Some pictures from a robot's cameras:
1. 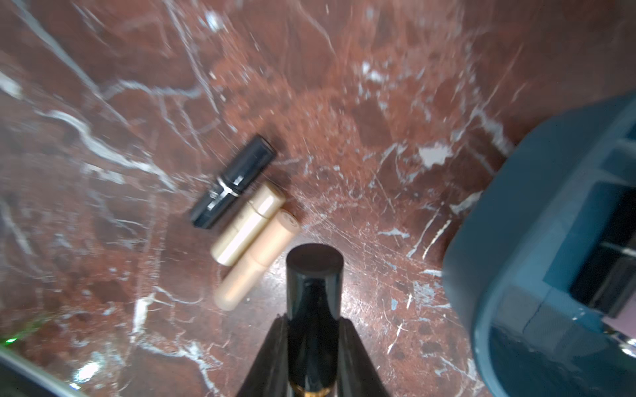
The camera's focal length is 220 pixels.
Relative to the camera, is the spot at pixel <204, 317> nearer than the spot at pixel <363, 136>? no
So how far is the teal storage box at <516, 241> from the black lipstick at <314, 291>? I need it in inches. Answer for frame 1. 3.6
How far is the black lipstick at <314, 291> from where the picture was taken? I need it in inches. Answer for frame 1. 2.7
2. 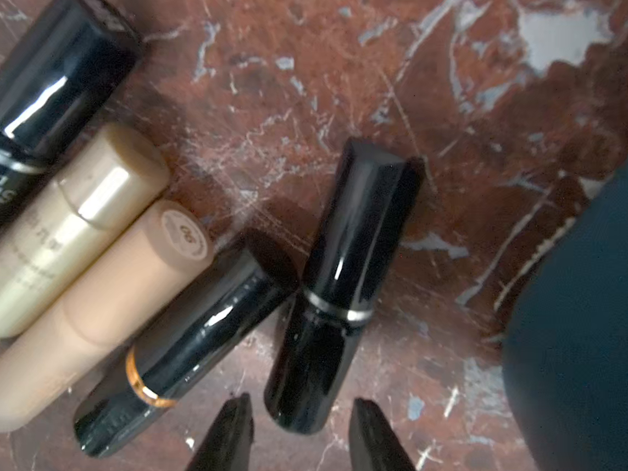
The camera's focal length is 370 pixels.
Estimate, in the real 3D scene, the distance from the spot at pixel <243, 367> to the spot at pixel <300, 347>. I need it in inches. 1.3
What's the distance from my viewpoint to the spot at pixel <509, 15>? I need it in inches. 3.4
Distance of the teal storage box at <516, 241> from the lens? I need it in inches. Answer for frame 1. 3.8
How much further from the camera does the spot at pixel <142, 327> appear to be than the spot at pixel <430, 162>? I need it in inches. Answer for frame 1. 1.9
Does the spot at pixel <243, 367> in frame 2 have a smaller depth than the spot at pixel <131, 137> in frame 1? yes
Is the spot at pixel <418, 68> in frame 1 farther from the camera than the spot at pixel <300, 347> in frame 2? yes
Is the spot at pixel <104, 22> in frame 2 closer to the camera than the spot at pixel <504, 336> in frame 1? yes
